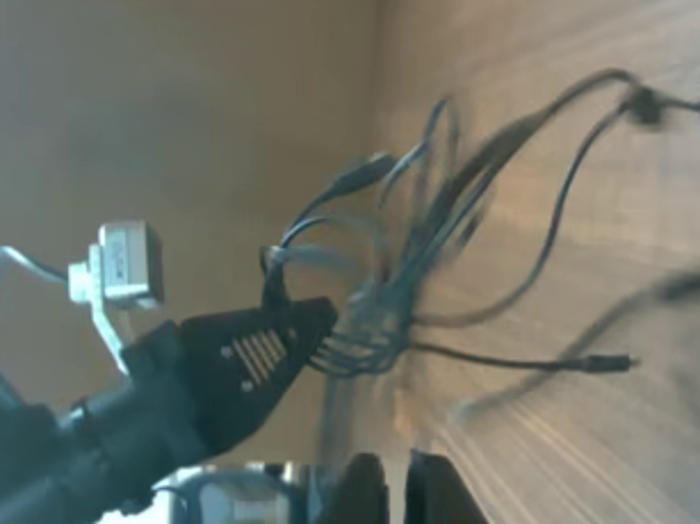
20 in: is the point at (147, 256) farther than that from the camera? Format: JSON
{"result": false}
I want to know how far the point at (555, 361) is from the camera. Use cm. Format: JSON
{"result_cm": 51}
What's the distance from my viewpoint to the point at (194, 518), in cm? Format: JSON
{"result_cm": 210}
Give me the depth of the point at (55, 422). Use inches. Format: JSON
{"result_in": 15}
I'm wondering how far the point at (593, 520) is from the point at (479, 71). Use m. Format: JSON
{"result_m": 0.38}
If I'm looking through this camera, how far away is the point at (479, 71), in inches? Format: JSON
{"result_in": 26}
